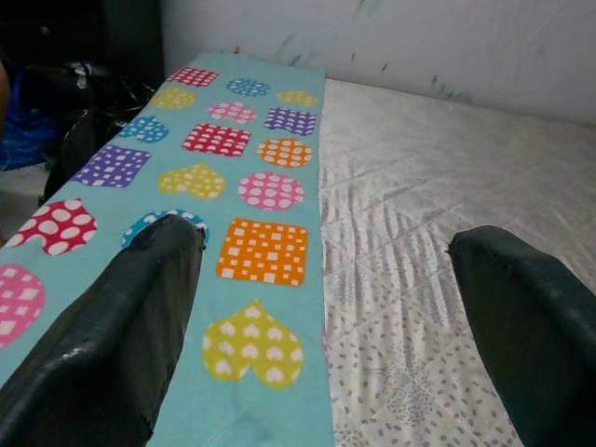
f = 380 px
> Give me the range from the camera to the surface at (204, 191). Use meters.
0.70
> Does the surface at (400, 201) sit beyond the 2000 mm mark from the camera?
no
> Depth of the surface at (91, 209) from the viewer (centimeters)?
62
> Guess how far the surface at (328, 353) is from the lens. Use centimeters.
48
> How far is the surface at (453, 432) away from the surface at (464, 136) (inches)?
35
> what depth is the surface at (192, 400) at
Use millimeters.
408
